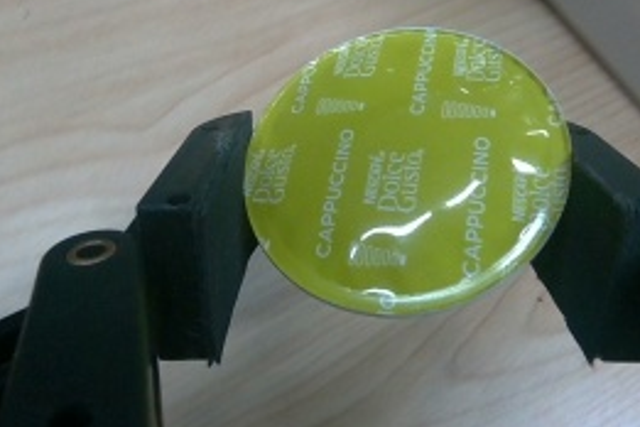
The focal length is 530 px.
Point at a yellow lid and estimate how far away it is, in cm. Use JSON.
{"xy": [408, 168], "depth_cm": 8.4}
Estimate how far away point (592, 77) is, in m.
0.21
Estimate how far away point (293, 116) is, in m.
0.09
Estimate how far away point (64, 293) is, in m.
0.06
